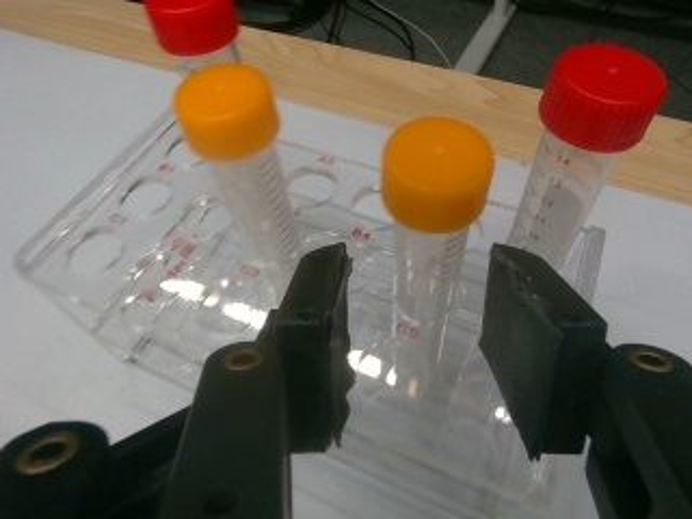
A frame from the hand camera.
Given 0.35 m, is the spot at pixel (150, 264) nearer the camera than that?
yes
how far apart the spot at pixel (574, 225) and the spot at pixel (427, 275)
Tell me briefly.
It comes to 0.039 m.
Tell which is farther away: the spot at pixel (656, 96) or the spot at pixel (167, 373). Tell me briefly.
The spot at pixel (167, 373), by depth.
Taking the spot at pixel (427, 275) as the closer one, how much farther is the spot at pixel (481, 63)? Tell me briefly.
About 1.207 m further away.
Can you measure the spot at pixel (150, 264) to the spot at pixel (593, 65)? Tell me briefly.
It's about 0.124 m.
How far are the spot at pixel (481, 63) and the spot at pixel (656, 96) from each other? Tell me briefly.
About 1.376 m apart.
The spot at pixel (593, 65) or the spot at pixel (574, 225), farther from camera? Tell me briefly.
The farther one is the spot at pixel (574, 225).
